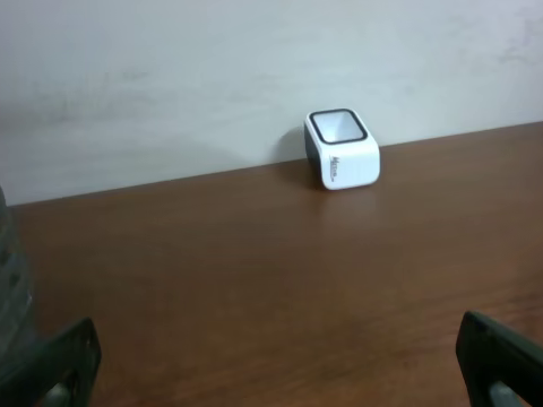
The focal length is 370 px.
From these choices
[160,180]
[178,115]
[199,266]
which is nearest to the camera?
[199,266]

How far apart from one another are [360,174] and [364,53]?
220 millimetres

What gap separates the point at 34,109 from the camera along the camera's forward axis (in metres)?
0.541

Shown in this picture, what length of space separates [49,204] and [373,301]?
510 millimetres

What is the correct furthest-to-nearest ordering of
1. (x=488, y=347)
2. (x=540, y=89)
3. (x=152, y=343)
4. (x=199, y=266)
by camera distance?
(x=540, y=89) > (x=199, y=266) > (x=152, y=343) > (x=488, y=347)

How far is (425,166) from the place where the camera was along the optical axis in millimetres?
598

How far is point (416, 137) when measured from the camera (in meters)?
0.698

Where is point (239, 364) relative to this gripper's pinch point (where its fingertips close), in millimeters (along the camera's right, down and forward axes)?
(-28, 95, 199)

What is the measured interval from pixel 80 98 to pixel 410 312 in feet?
1.731

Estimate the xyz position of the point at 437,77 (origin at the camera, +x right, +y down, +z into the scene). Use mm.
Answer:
(299, -227, 651)

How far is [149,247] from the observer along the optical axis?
17.80 inches

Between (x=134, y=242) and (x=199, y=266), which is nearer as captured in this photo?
(x=199, y=266)

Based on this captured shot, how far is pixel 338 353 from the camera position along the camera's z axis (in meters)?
0.297

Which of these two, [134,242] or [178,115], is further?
[178,115]

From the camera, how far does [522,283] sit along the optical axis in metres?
0.348

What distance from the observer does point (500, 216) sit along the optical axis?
45.3cm

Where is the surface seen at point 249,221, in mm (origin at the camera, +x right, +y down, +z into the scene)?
(-29, 23, 488)

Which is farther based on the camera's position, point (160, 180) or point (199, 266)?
point (160, 180)

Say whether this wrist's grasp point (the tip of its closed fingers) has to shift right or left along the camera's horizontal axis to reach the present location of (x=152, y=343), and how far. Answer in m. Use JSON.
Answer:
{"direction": "left", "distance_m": 0.105}

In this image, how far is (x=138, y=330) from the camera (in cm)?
33.5

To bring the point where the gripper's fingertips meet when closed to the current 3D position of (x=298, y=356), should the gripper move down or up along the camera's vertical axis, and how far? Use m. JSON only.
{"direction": "down", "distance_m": 0.090}

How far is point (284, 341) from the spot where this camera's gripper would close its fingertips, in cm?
23.2

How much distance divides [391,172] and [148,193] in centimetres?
38.9

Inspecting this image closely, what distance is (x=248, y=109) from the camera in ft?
1.986

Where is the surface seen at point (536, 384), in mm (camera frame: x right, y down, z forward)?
(49, 33, 65)

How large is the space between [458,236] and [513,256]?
0.058 meters

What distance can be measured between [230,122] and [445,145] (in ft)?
1.299
